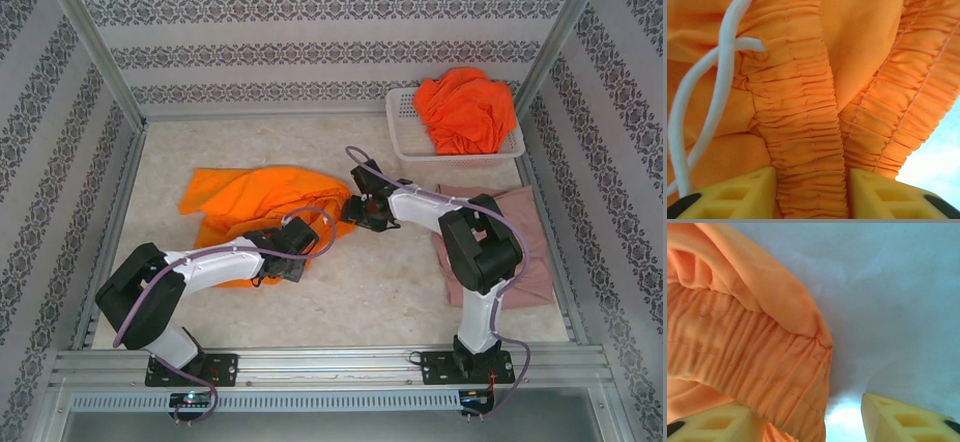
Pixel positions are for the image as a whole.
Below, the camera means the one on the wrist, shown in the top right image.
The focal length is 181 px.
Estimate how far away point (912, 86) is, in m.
0.093
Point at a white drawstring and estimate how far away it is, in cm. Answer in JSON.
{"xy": [717, 91], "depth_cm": 7.5}
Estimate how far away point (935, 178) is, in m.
0.106
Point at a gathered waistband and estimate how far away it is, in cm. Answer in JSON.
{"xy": [804, 137], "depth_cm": 8.4}
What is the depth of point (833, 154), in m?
0.085
